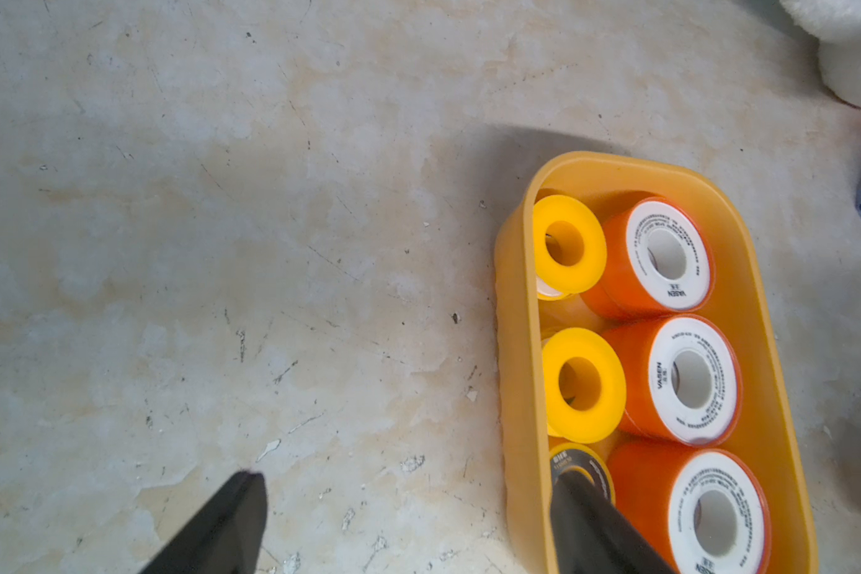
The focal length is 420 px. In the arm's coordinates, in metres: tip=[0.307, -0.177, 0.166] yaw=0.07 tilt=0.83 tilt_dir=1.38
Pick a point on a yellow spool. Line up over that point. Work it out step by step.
Yellow spool: pixel (581, 365)
Going straight down, the gripper lands at: (345, 439)
Gap right in the picture: about 0.133 m
Gap up in the picture: about 0.037 m
Picture right, in the arm's axes = (cos(yaw), sin(yaw)) = (cos(0.07), sin(0.07)) = (0.998, 0.070)
Picture up, in the arm's axes = (-sin(yaw), cos(yaw)) = (-0.070, 0.998)
Move = gap right * picture right + gap up * picture up = 0.133 * (0.998, 0.070) + 0.037 * (-0.070, 0.998) = (0.130, 0.046) m
Target = tip + move = (0.307, -0.177) + (0.130, 0.046) = (0.437, -0.131) m
Distance to move = sqrt(0.130^2 + 0.046^2) = 0.138 m
Already lined up (within 0.02 m)? 0.138 >= 0.02, so no
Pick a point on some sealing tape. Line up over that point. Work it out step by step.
Sealing tape: pixel (689, 494)
Going straight down, the gripper lands at: (345, 439)
Gap right in the picture: about 0.176 m
Gap up in the picture: about -0.026 m
Picture right, in the arm's axes = (cos(yaw), sin(yaw)) = (cos(0.07), sin(0.07)) = (0.998, 0.070)
Picture up, in the arm's axes = (-sin(yaw), cos(yaw)) = (-0.070, 0.998)
Move = gap right * picture right + gap up * picture up = 0.176 * (0.998, 0.070) + (-0.026) * (-0.070, 0.998) = (0.177, -0.014) m
Target = tip + move = (0.307, -0.177) + (0.177, -0.014) = (0.484, -0.191) m
Distance to move = sqrt(0.177^2 + (-0.014)^2) = 0.178 m
Already lined up (within 0.02 m)? 0.178 >= 0.02, so no
